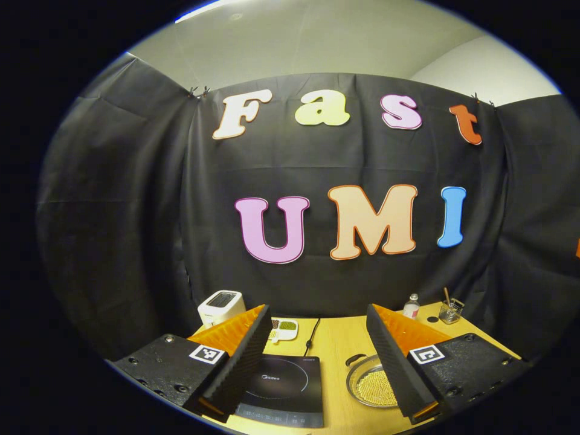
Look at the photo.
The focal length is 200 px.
Prompt: Tell me the distance from the camera to the yellow wooden table at <338, 344>.
Response: 20.9 in

Prompt: Give the depth of the spot at pixel <405, 86> relative to the camera.
Response: 23.9 in

Prompt: Check if the spot at pixel <323, 345> is closer to camera than the spot at pixel <232, 107>.
Response: Yes

Prompt: Need to know if the spot at pixel <428, 179> is further from the camera than the spot at pixel <174, 136>.
Response: No

Prompt: the depth at the spot at pixel <254, 199>?
Response: 29.1 in

Prompt: What's the range from the camera to the spot at pixel <295, 234>?
Response: 28.3 in

